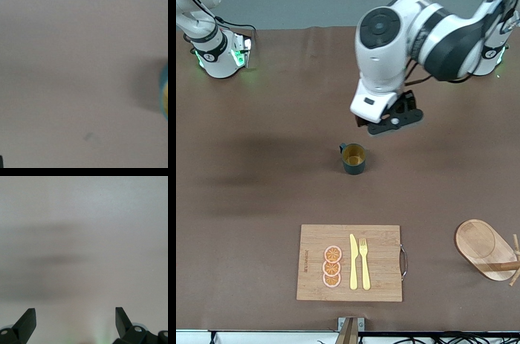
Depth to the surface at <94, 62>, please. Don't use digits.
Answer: forty-six centimetres
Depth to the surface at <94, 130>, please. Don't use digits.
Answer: forty-nine centimetres
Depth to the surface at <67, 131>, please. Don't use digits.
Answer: fifty centimetres
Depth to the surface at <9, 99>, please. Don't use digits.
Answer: fifty-one centimetres
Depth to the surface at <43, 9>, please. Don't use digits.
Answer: forty-six centimetres
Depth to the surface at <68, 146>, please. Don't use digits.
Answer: fifty-one centimetres
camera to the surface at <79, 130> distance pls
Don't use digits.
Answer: fifty centimetres
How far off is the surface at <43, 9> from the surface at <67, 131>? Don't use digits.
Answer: twenty-one centimetres
